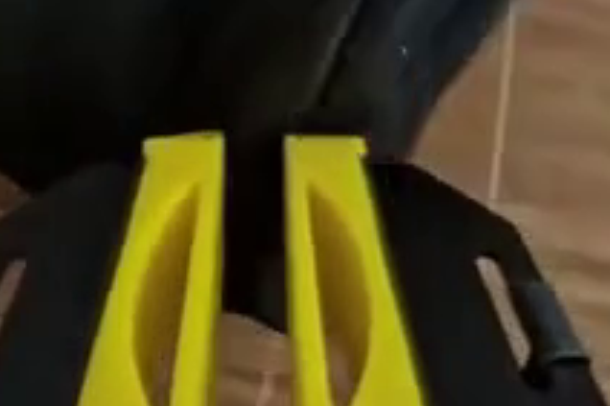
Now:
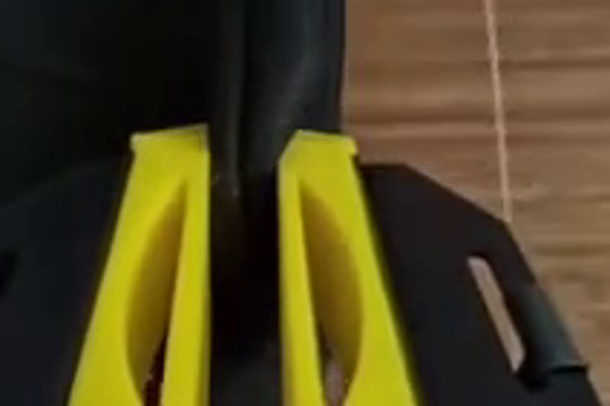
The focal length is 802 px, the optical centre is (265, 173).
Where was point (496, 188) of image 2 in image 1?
out of view
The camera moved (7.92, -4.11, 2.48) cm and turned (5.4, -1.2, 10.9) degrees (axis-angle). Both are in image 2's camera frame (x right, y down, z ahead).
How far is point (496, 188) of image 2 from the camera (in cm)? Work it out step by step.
Same point in image 1: out of view, so can't triangulate
Depth by eye ≈ 25.8 cm
